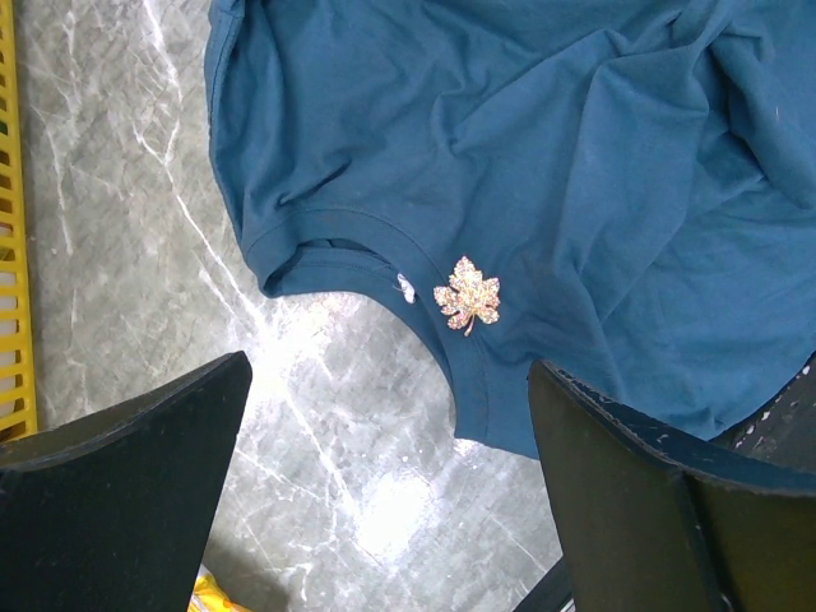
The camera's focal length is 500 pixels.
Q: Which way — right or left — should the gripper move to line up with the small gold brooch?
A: Right.
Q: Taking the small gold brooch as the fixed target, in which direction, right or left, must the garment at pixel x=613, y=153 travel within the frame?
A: Left.
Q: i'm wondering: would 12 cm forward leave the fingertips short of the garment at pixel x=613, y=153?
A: Yes.
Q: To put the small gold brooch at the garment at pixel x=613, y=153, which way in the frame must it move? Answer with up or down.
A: Up.
